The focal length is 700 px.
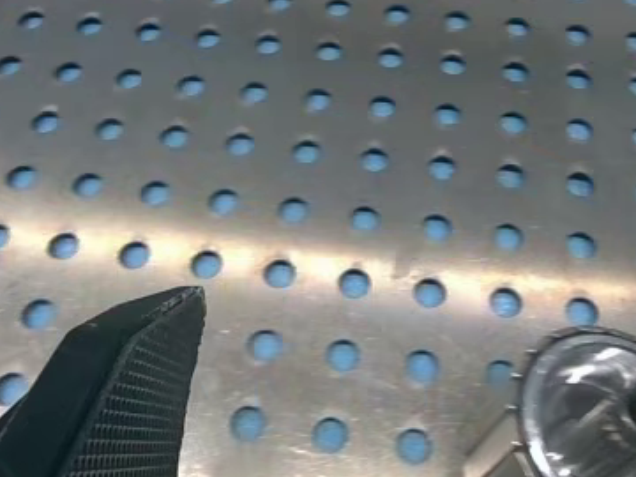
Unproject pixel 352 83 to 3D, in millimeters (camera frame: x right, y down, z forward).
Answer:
(10, -46, 209)

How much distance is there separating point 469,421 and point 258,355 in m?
0.053

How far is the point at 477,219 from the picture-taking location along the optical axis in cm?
18.8

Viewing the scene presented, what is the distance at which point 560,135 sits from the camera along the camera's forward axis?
0.658ft

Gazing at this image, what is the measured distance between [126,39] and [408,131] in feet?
0.302

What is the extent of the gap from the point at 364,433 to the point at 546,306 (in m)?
0.057

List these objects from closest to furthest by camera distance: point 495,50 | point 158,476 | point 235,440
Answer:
point 158,476 < point 235,440 < point 495,50

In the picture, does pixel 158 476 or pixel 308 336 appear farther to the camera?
pixel 308 336

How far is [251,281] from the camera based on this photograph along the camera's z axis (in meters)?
0.181

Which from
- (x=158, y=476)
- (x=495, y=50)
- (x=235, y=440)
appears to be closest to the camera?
(x=158, y=476)

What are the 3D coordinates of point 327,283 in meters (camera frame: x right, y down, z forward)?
(0.003, 0.012, 0.180)

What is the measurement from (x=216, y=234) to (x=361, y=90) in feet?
0.203

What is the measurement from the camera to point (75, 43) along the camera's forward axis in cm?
21.8

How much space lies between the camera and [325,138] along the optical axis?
0.655ft

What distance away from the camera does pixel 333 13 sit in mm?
225

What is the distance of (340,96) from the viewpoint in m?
0.206

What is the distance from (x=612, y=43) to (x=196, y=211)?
0.140 metres

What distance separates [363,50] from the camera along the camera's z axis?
0.215 m

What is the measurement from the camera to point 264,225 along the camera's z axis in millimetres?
188

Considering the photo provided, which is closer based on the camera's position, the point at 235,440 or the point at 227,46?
the point at 235,440

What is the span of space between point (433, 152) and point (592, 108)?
52mm

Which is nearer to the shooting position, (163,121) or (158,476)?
(158,476)

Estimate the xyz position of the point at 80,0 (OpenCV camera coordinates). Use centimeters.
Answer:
(-7.6, -7.6, 22.6)
